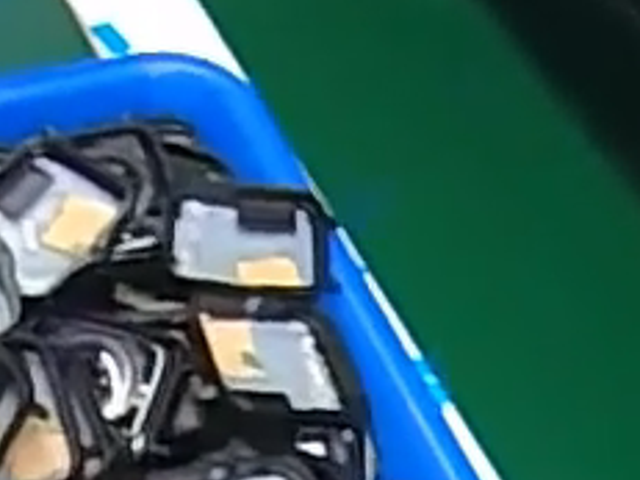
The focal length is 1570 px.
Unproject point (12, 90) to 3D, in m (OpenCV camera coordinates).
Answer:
(-0.088, -0.043, 0.445)

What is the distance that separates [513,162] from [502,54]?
39mm

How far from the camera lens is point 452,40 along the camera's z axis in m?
0.586

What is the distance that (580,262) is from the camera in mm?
561

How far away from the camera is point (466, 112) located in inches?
23.10

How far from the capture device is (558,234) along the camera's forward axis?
0.567 m

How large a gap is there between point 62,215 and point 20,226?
12 mm

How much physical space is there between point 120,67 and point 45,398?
0.141 metres

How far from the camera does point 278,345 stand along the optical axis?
0.394m

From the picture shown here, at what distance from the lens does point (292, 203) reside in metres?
0.422

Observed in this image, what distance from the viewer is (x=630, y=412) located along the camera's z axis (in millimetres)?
544

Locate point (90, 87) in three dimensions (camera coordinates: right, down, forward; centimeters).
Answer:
(-6.7, -4.4, 45.5)

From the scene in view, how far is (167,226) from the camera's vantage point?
42.0 cm

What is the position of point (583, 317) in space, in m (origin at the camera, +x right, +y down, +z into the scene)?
(0.091, 0.027, 0.561)

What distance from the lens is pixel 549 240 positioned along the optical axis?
57.0 cm
